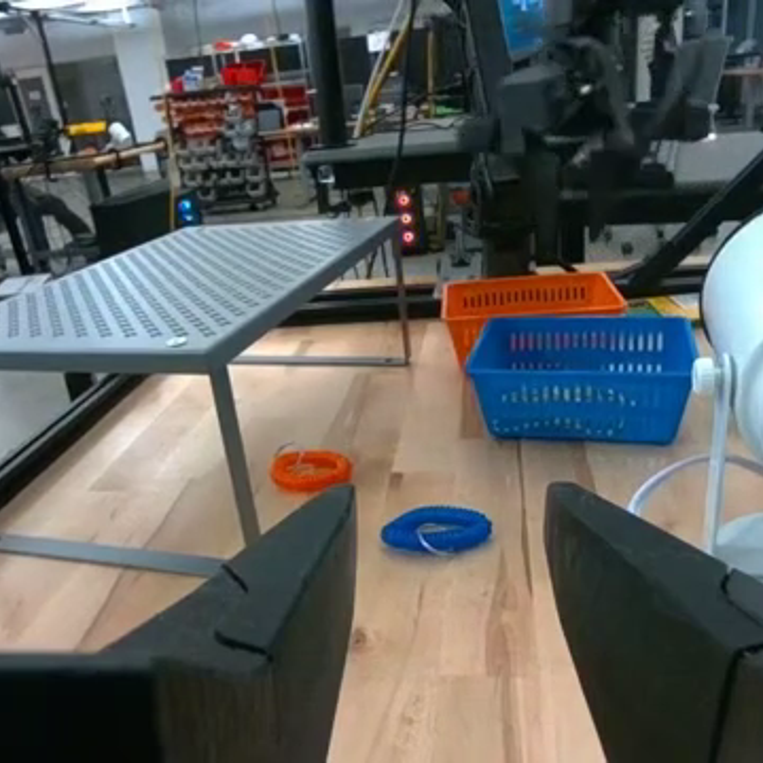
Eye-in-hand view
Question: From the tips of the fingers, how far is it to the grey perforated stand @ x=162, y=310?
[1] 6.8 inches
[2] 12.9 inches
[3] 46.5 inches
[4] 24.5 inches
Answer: 2

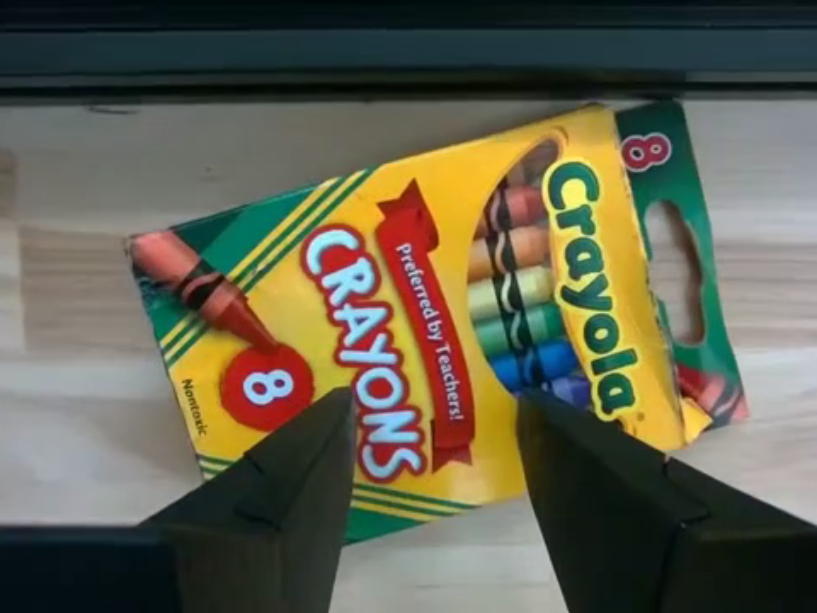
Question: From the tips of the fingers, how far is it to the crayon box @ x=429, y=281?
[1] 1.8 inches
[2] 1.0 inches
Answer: 2

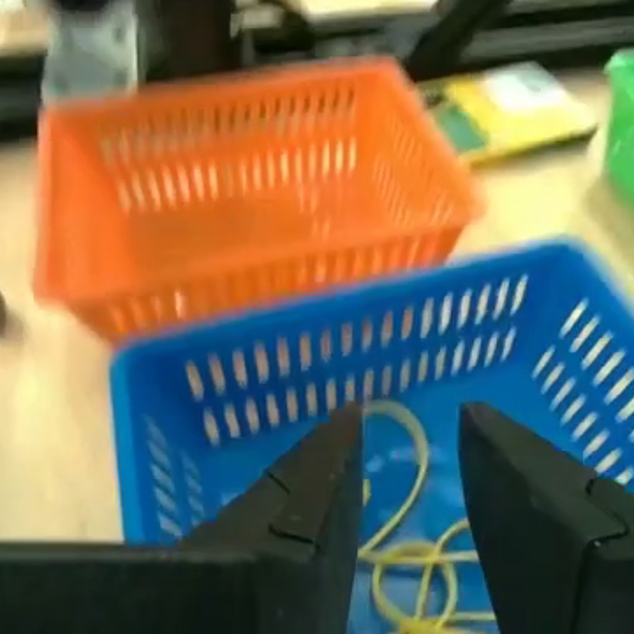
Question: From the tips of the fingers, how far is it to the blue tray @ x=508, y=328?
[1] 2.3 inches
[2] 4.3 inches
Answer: 2

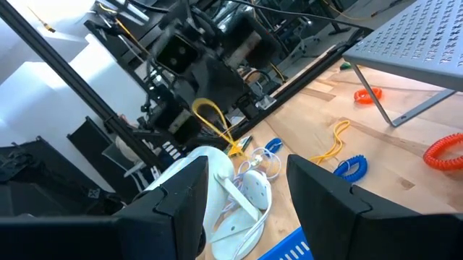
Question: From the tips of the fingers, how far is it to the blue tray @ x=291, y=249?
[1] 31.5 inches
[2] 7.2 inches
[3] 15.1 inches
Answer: 2

